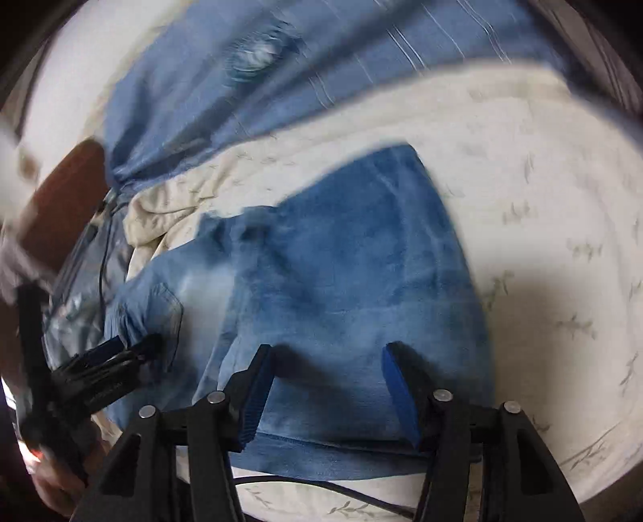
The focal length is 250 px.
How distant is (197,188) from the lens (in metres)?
0.39

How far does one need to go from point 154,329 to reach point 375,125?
32.1cm

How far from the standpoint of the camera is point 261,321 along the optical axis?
0.446ft

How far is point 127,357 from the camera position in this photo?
144mm

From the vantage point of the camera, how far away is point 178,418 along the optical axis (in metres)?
0.07

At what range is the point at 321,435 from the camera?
0.10 meters

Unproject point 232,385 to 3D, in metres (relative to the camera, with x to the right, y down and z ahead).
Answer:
(-0.036, 0.040, 0.085)

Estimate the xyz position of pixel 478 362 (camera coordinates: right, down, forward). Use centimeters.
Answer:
(6.4, 3.4, 8.6)

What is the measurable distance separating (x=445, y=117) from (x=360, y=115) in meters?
0.12

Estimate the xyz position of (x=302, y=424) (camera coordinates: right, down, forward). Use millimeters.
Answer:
(-12, 70, 108)

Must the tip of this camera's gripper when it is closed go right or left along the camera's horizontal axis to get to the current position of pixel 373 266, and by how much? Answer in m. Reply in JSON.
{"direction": "right", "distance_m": 0.023}

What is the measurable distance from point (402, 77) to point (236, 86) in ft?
0.89

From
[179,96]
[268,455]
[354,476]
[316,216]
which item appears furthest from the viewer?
[179,96]

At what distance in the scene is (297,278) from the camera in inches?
5.52

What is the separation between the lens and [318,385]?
11.3cm

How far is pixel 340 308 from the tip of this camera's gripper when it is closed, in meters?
0.03

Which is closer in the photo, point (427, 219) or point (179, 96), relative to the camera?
point (427, 219)

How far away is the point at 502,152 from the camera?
12.7 cm

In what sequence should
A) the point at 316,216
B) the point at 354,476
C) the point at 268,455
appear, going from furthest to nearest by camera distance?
1. the point at 316,216
2. the point at 268,455
3. the point at 354,476

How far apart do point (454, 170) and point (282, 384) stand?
0.18 metres

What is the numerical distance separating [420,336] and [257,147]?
405 mm

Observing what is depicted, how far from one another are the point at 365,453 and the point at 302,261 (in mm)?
110

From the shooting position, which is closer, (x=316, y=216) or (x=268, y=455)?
(x=268, y=455)

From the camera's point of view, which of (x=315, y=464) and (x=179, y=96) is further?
(x=179, y=96)

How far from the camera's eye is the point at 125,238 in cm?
42.0

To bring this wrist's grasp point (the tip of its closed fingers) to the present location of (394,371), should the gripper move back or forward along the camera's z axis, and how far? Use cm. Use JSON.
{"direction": "back", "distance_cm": 3.8}

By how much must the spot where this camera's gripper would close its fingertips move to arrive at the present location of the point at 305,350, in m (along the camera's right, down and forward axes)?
(-0.012, -0.003, -0.009)
